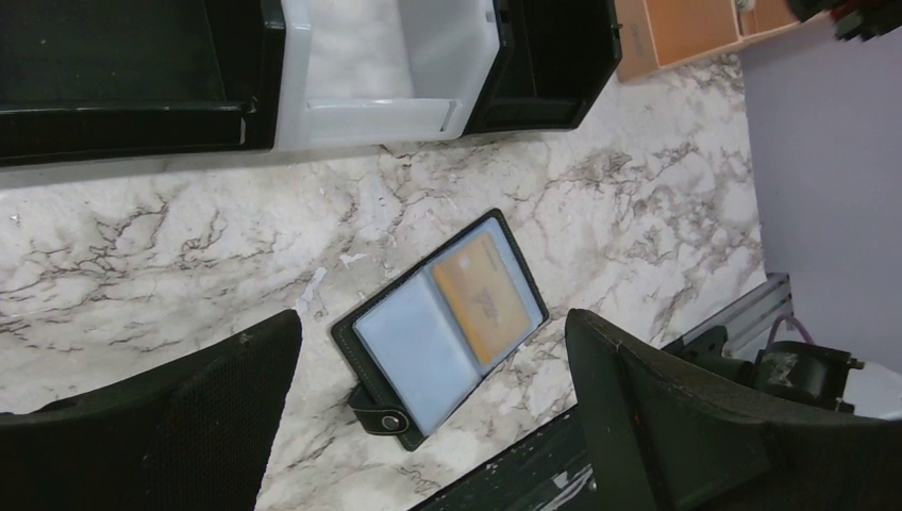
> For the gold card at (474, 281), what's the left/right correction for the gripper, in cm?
right 2.2 cm
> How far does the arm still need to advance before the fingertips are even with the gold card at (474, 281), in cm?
roughly 12.2 cm
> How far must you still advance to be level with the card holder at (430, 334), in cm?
roughly 8.1 cm
